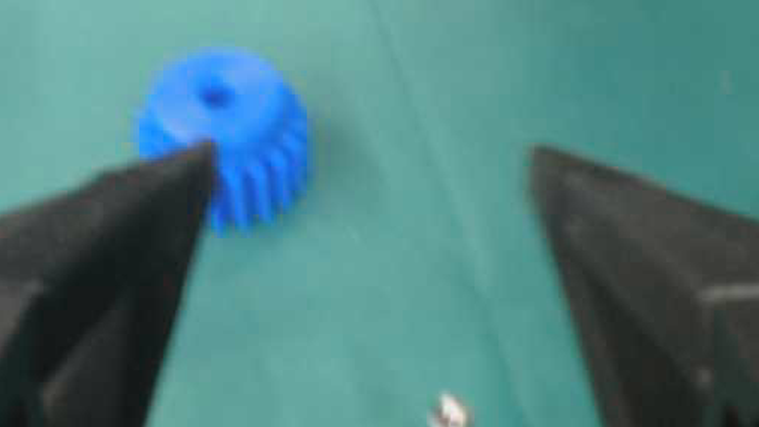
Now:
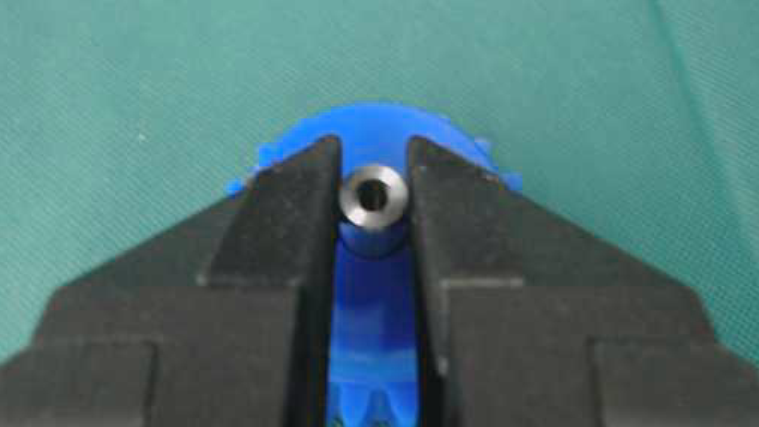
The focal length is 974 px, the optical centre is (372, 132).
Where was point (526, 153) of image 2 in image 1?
[311, 100]
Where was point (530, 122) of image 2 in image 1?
[314, 86]
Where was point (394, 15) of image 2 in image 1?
[240, 43]
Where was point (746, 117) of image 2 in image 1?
[430, 77]
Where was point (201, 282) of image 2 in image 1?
on the gripper
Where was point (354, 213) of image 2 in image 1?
moved
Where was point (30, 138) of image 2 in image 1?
[36, 110]
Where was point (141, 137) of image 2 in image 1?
[99, 105]
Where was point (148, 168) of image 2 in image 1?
[103, 119]
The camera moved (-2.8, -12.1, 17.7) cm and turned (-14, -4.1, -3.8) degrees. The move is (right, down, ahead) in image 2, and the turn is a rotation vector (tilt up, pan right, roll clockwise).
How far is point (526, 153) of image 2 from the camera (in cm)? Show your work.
In image 1: (311, 100)
Lens distortion: small
Without the rotation = (311, 100) rotated by (14, 4.1, 3.8) degrees = (391, -147)
Shift in y = -147 - 153 = -300 px
Pixels from centre = -147 - 132 = -279 px
Depth = (focal length * move down - pixels from centre * move ahead) / shift = (974 * (-12.1) - (-279) * 17.7) / (-300) = (-11785.4 - (-4938.3)) / (-300) = -6847.1 / (-300) = 22.8 cm
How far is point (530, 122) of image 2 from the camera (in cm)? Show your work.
In image 1: (314, 86)
Lens distortion: small
Without the rotation = (314, 86) rotated by (14, 4.1, 3.8) degrees = (395, -162)
Shift in y = -162 - 122 = -284 px
Pixels from centre = -162 - 132 = -294 px
Depth = (focal length * move down - pixels from centre * move ahead) / shift = (974 * (-12.1) - (-294) * 17.7) / (-284) = (-11785.4 - (-5203.8)) / (-284) = -6581.6 / (-284) = 23.2 cm
